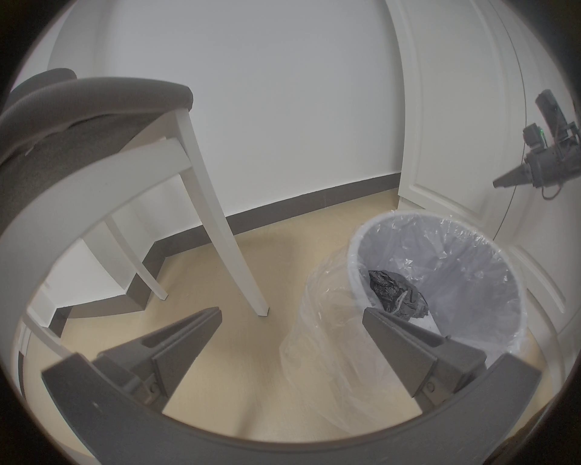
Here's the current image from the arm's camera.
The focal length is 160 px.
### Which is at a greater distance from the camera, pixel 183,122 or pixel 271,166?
Pixel 271,166, by depth.

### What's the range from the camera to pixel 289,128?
I'd estimate 51.1 centimeters.

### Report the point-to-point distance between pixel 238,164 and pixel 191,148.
The distance is about 42.2 centimeters.

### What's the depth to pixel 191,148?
Depth: 14.3 centimeters.

